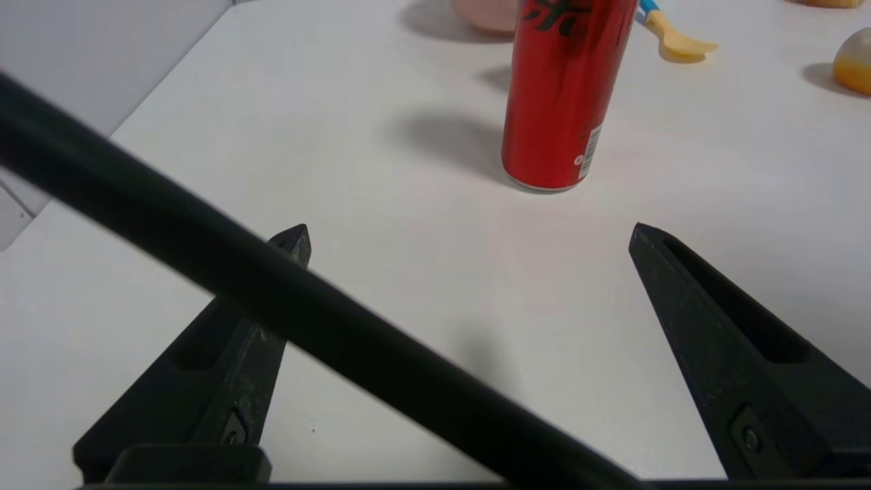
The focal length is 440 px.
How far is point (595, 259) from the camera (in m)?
0.231
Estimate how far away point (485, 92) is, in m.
0.363
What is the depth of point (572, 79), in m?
0.222
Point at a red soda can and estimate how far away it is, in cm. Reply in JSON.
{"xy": [573, 31], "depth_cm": 20.6}
